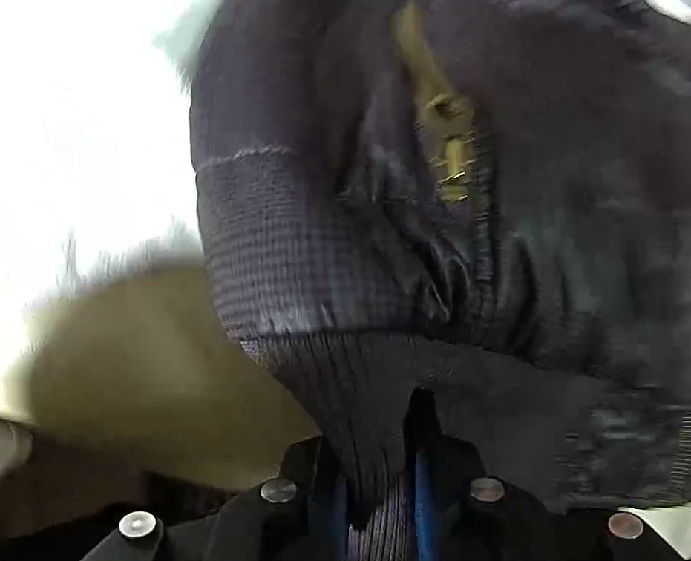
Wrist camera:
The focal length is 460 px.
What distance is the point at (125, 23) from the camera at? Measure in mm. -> About 156mm from the camera.
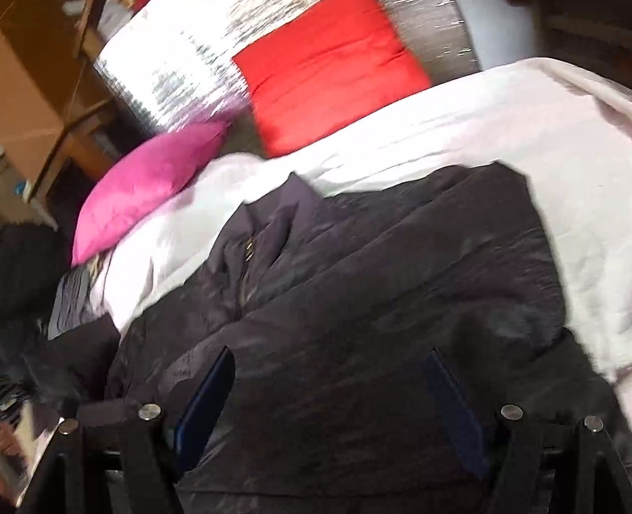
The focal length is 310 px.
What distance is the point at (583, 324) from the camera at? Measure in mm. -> About 120mm from the camera.
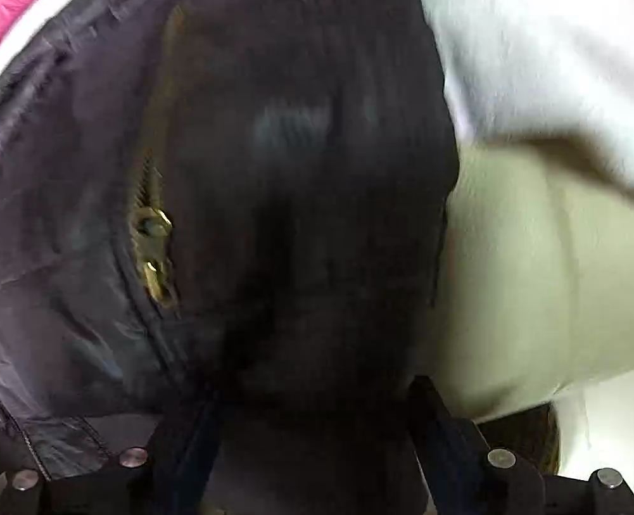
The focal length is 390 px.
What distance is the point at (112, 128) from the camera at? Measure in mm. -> About 143mm from the camera.
